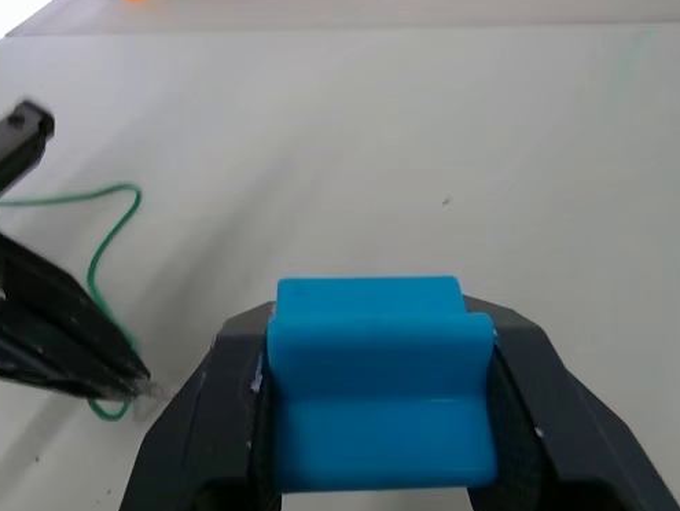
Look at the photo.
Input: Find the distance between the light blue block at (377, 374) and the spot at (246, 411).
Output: 19 mm.
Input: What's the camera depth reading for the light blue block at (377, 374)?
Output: 72 mm.
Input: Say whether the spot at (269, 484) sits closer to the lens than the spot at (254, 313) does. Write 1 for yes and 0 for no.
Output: 1
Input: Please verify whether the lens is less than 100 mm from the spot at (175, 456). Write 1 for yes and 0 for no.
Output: 1
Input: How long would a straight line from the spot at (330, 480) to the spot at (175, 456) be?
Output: 21 mm.
